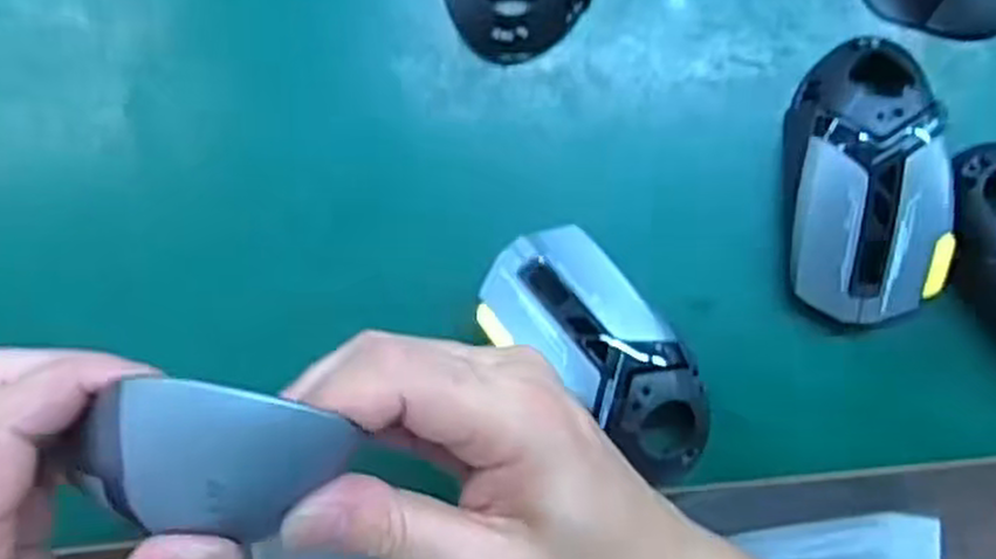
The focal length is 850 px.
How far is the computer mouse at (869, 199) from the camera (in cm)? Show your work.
Edge pixels: (869, 36), (867, 329)
Physical size ≈ 12.3 cm
Size in pixels = √((869 − 867)² + (329 − 36)²) = 293 px
Depth = focal length × physical size / size in pixels = 850 × 12.3 / 293 = 35.7 cm
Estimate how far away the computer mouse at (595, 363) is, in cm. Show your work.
Edge pixels: (496, 258), (707, 441)
Physical size ≈ 11.8 cm
Size in pixels = √((707 − 496)² + (441 − 258)²) = 279 px
Depth = focal length × physical size / size in pixels = 850 × 11.8 / 279 = 35.9 cm
